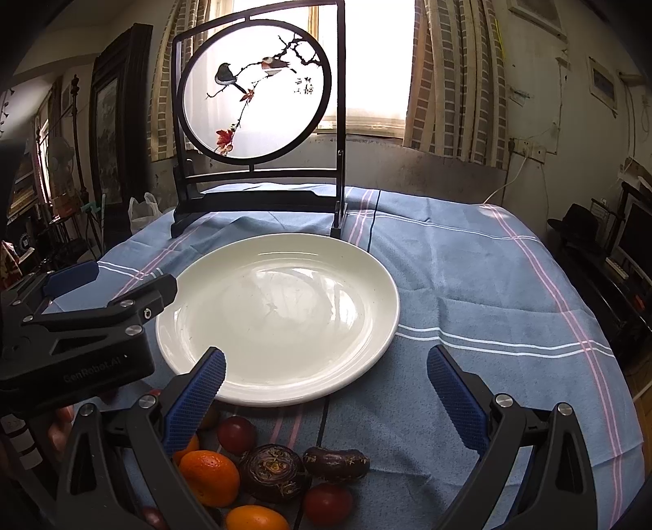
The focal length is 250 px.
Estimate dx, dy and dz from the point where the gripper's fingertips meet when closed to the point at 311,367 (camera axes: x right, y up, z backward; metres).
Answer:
(-0.015, -0.041, -0.078)

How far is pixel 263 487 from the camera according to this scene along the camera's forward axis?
109 millimetres

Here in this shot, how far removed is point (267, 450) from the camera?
0.437 ft

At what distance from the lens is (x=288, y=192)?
0.448 m

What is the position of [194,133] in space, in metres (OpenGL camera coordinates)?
(-0.260, 0.283, -0.381)

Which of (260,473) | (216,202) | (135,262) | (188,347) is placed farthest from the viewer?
(216,202)

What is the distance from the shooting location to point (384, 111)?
2.944 ft

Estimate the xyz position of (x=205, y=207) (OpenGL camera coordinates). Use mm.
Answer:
(-264, 152, -484)

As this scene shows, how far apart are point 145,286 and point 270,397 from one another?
4.38 inches

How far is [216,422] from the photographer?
6.37 inches

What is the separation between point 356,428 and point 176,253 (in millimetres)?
390

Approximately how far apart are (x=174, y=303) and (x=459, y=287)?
357 mm

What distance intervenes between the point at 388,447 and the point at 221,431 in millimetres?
118

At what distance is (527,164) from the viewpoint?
778mm

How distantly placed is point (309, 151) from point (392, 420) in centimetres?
111.8

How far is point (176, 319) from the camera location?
0.233 metres

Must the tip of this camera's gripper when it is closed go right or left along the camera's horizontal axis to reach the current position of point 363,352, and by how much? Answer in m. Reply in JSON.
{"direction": "right", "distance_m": 0.029}

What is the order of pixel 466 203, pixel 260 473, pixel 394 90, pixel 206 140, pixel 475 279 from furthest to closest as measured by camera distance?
pixel 466 203 > pixel 394 90 > pixel 206 140 > pixel 475 279 > pixel 260 473

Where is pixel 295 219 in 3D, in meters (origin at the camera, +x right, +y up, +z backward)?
(-0.065, 0.116, -0.492)

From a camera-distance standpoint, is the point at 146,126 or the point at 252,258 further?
the point at 146,126

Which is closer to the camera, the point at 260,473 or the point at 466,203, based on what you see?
the point at 260,473

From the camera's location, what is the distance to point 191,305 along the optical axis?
26.3cm

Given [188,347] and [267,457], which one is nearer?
[267,457]

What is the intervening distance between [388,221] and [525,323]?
1.042 ft

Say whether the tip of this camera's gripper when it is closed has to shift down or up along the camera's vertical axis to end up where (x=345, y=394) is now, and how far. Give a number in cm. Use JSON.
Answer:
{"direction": "down", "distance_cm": 5.9}

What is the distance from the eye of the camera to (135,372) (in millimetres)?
73

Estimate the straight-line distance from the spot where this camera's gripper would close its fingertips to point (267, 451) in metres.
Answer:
0.087
